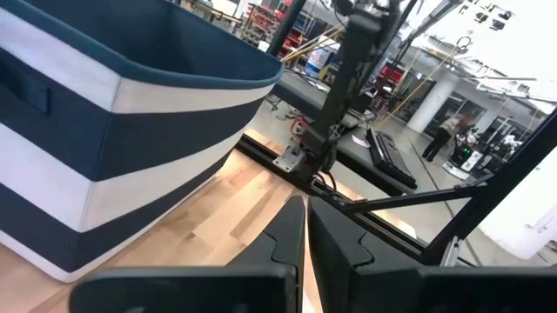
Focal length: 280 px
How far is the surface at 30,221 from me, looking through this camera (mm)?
264 millimeters
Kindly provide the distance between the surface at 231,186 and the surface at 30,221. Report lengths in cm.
36.7 centimeters
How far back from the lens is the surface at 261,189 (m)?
0.661 meters
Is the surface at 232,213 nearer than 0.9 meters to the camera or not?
Yes
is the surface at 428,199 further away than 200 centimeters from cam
No
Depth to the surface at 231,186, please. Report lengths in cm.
60.8 centimeters
